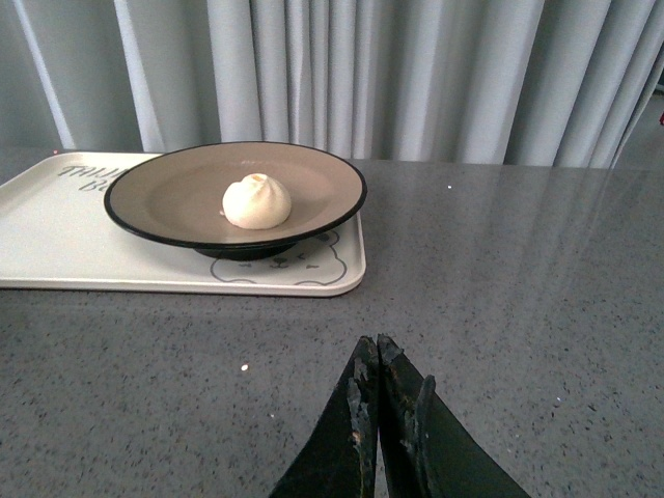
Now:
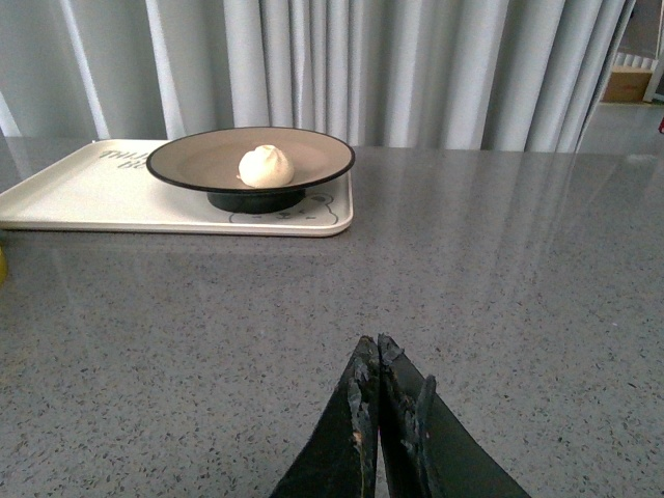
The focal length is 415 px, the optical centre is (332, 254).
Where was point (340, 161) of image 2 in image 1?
[348, 193]
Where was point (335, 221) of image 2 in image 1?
[343, 272]
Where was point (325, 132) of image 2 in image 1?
[326, 146]
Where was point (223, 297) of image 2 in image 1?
[197, 404]
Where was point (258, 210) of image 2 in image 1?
[247, 256]
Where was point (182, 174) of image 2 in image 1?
[150, 212]
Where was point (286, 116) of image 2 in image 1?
[281, 125]
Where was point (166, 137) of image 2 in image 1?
[141, 148]
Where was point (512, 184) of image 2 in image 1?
[548, 212]
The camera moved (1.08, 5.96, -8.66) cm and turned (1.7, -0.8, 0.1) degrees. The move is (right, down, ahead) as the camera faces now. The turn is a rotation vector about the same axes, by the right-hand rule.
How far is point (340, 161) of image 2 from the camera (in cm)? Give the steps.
Same point in image 1: (348, 193)
Lens distortion: small
Corrected for the turn = (348, 193) rotated by (-1.7, 0.8, -0.1) degrees = (354, 205)
Shift in y = 205 − 161 = 44 px
Pixels from centre = 205 − 254 = -49 px
Depth = (focal length × move down − pixels from centre × move ahead) ÷ shift = (415 × 5.96 − (-49) × (-8.66)) ÷ 44 = (2473.4 − 424.34) ÷ 44 = 2049.06 ÷ 44 = 46.6 cm
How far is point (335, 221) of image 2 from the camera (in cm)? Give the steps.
Same point in image 1: (343, 272)
Lens distortion: small
Corrected for the turn = (343, 272) rotated by (-1.7, 0.8, -0.1) degrees = (349, 284)
Shift in y = 284 − 221 = 63 px
Pixels from centre = 284 − 254 = 30 px
Depth = (focal length × move down − pixels from centre × move ahead) ÷ shift = (415 × 5.96 − 30 × (-8.66)) ÷ 63 = (2473.4 − (-259.8)) ÷ 63 = 2733.2 ÷ 63 = 43.4 cm
